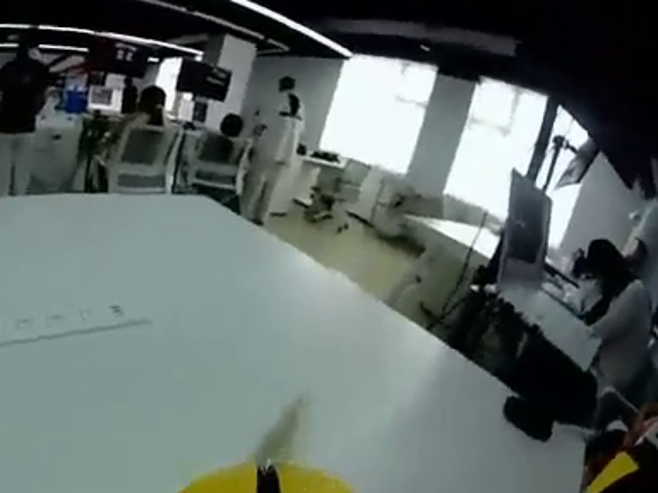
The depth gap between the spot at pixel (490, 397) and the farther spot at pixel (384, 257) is 353.8 centimetres.
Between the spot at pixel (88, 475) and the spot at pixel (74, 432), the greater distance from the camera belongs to the spot at pixel (74, 432).
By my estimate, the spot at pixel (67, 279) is 42.6 centimetres from the camera.
